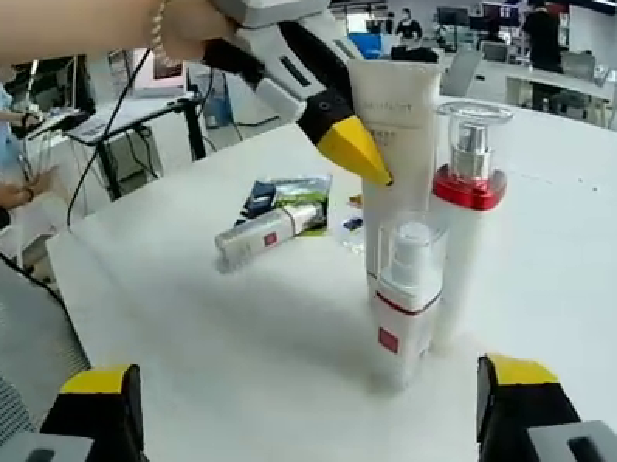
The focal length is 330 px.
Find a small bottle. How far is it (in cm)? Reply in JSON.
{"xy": [245, 241], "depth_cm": 33.4}
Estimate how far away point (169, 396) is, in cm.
20.4
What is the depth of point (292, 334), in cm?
25.1
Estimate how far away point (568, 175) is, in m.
0.43
